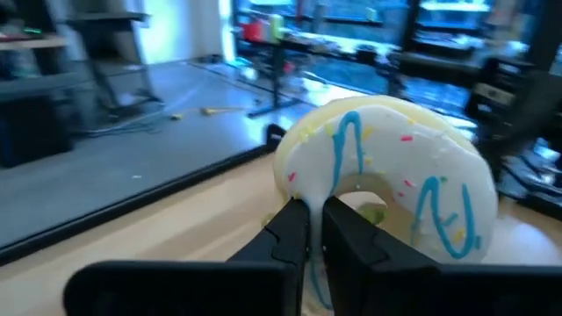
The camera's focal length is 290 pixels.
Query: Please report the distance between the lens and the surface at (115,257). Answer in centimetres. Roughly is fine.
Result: 39
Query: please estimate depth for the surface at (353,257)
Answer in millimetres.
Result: 66
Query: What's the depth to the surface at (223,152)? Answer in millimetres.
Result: 2543
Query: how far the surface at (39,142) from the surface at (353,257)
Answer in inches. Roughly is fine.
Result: 120
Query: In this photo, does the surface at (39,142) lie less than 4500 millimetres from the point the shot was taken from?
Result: Yes.
